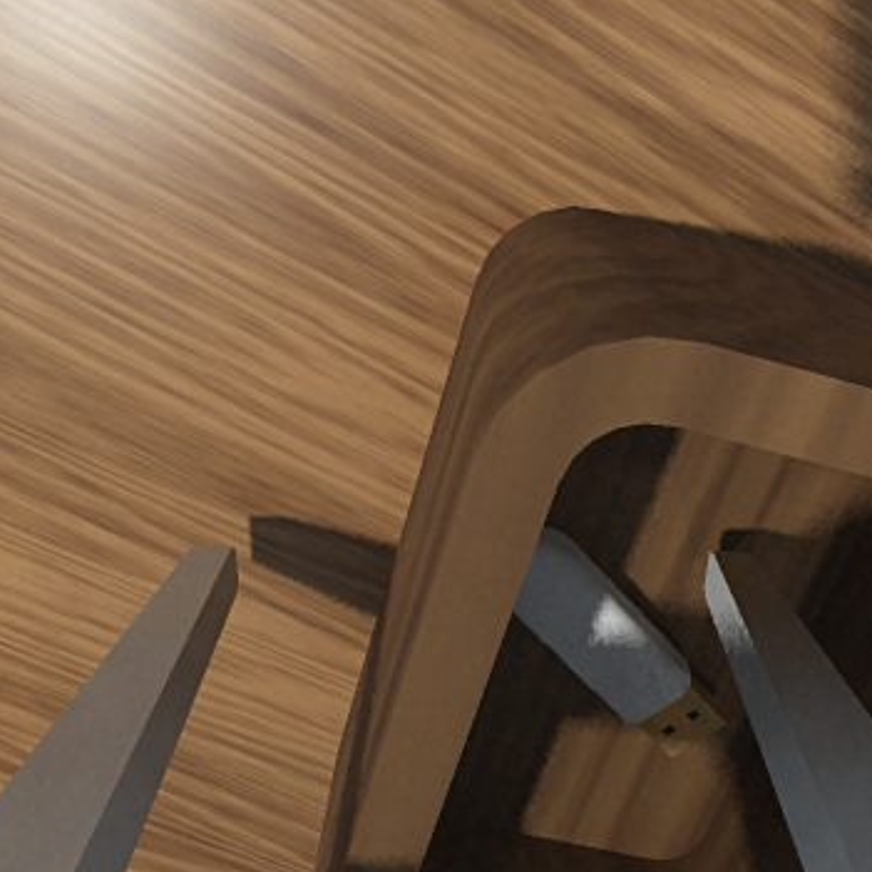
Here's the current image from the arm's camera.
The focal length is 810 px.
fingertip-to-USB stick at 612,644 lateral offset: 2.2 centimetres right.
side offset from the jaws to point 78,383: 6.2 centimetres left.
point 78,383 along-axis offset from fingertips: 1.1 centimetres.
